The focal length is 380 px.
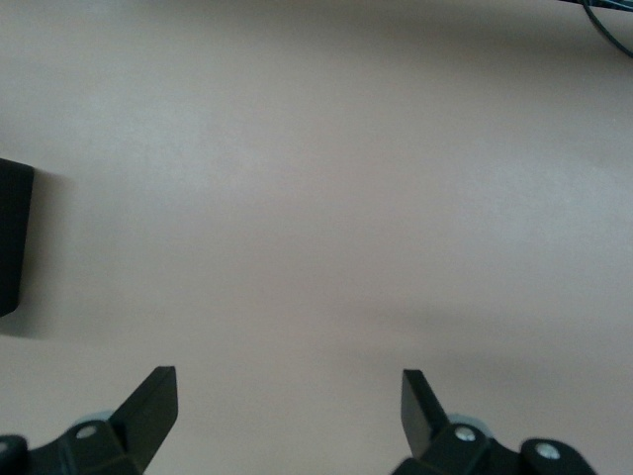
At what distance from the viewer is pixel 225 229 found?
22.32 inches

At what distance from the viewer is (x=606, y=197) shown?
1.869 feet

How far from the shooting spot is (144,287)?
570 mm

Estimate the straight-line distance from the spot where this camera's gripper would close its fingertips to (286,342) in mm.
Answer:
426

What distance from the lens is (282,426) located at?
1.918ft

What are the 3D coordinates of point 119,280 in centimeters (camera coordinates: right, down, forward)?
(-29.9, 6.2, 56.9)

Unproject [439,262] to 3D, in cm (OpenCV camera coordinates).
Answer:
(18.1, 3.5, 57.3)

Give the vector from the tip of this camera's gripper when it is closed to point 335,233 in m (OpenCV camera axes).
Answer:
(0.036, -0.069, 0.405)

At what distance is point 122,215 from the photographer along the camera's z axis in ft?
1.850

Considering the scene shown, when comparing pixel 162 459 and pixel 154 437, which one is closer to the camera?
pixel 154 437

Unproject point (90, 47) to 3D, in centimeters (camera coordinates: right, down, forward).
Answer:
(-33.1, -27.7, 54.9)

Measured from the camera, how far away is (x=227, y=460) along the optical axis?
58.7 centimetres

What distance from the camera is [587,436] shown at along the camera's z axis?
1.937 ft

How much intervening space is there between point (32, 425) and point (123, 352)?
0.179m

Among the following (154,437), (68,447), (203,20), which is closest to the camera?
(68,447)

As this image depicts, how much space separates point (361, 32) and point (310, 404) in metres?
0.559

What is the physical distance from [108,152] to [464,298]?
57.2cm

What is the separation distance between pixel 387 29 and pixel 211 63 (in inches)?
10.26

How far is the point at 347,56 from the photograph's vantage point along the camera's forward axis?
0.554 m

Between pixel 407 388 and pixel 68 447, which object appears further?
pixel 407 388

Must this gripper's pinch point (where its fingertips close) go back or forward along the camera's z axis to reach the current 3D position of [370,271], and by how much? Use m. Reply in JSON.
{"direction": "forward", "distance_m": 0.409}

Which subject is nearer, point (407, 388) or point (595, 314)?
point (407, 388)

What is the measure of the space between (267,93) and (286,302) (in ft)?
1.011

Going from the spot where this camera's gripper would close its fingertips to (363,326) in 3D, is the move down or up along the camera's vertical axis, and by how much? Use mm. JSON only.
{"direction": "down", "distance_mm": 71}

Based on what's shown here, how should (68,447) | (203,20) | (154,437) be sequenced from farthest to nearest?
(203,20), (154,437), (68,447)

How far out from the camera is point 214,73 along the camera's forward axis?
0.554m

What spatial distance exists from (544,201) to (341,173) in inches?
12.09
